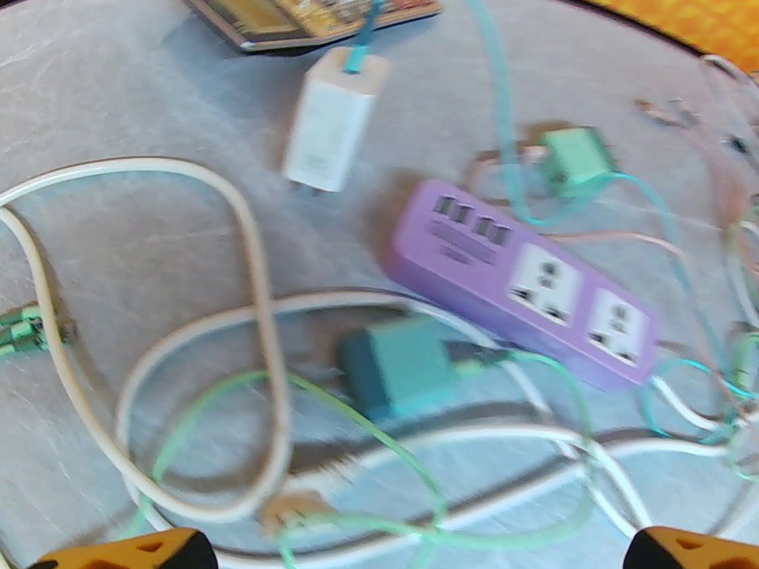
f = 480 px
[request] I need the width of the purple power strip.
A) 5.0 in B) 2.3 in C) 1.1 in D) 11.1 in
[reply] B
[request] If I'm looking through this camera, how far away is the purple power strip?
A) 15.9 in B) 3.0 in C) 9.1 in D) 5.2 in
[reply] C
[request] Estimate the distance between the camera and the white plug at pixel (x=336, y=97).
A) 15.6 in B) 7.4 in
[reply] B
